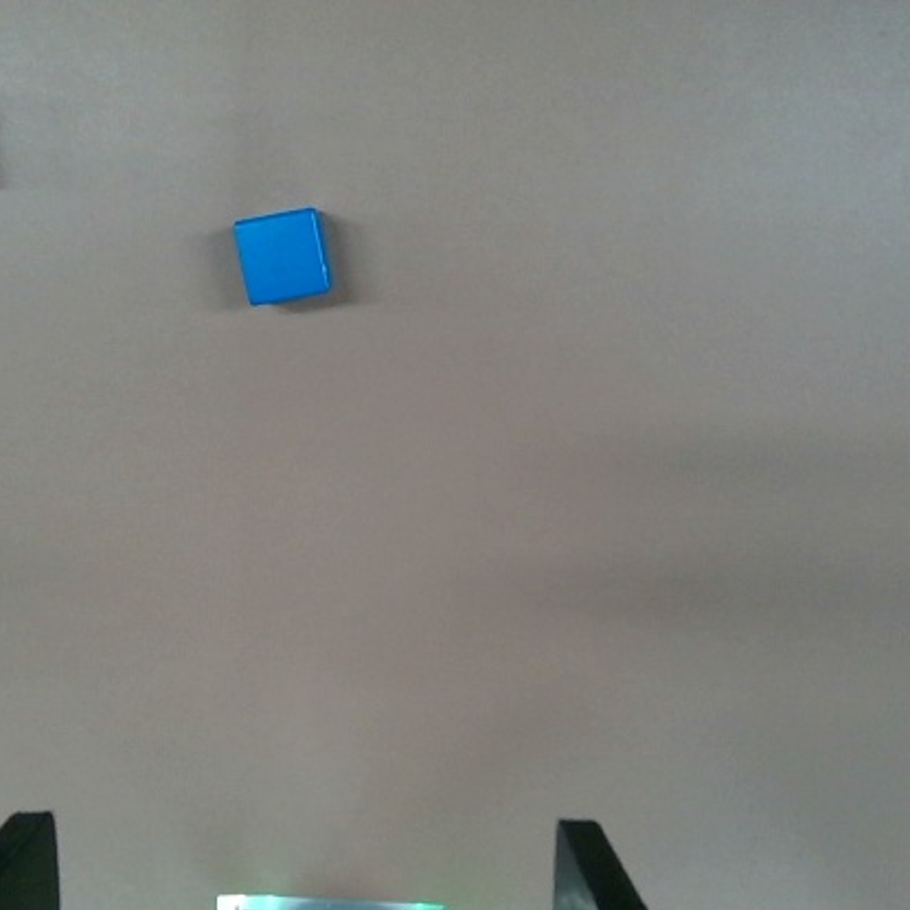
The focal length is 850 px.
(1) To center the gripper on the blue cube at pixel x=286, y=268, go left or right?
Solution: Left
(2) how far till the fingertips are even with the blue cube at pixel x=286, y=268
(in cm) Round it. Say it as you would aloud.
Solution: Thirty-seven centimetres
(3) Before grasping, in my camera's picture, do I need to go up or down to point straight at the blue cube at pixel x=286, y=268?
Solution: Up
